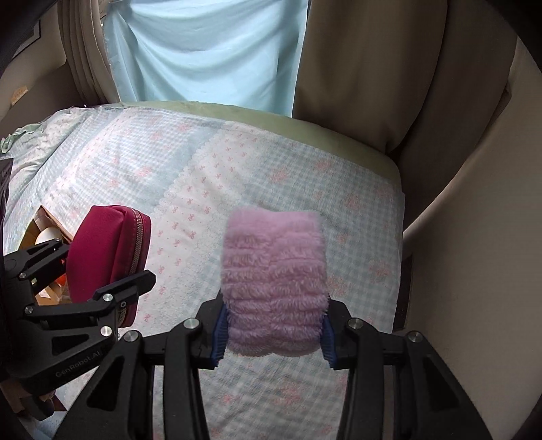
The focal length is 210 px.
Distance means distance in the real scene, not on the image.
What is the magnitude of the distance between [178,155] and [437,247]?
2.514ft

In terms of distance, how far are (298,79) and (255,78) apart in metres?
0.312

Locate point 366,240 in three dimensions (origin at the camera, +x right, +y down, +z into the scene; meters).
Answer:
(0.191, 0.017, 0.388)

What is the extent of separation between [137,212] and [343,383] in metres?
0.364

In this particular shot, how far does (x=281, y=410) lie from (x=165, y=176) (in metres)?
0.551

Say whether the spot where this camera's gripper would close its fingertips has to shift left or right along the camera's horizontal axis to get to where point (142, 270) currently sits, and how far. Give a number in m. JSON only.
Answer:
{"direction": "left", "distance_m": 0.101}

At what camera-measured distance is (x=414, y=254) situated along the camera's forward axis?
56.6 cm

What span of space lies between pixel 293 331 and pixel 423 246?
0.646 meters

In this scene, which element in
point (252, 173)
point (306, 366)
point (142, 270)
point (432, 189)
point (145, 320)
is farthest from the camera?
point (432, 189)

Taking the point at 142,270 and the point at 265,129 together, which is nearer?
the point at 142,270

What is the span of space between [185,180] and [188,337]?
0.448m

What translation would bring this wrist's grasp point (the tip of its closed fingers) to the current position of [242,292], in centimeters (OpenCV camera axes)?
(-1.4, -1.0, -4.1)

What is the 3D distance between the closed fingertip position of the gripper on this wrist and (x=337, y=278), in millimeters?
256

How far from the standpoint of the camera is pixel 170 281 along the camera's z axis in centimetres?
33.9

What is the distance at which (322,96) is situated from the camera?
1.688 feet

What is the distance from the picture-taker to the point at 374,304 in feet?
1.067

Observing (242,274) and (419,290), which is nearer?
(242,274)

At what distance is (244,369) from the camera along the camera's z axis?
0.895 feet

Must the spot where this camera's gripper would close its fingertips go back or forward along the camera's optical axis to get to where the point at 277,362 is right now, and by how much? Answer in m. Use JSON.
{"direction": "forward", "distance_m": 0.150}

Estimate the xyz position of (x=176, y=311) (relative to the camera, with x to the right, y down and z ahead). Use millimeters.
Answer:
(-163, 137, 313)

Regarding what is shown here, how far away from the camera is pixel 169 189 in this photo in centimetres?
43.9

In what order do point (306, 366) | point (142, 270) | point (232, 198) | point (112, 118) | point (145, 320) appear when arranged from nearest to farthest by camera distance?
point (142, 270)
point (306, 366)
point (145, 320)
point (232, 198)
point (112, 118)

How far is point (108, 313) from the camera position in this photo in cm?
8.8

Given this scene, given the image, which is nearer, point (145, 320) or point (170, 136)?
point (145, 320)

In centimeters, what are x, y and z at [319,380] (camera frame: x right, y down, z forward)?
(7.7, 23.7, 26.4)

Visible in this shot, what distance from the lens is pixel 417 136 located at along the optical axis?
0.442 m

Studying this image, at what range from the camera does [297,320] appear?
84 mm
